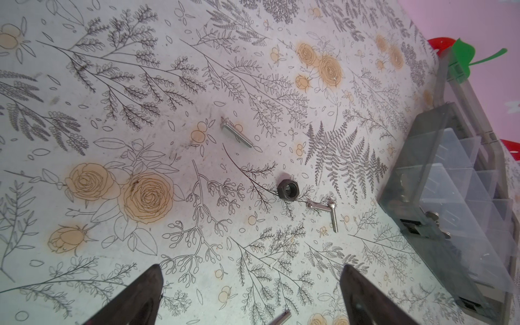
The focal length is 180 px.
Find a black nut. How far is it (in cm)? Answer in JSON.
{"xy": [288, 188], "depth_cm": 20.3}
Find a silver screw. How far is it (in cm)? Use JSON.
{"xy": [226, 124], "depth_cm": 17.8}
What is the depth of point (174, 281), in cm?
15.3
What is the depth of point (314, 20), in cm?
24.7
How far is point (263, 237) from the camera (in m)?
0.189
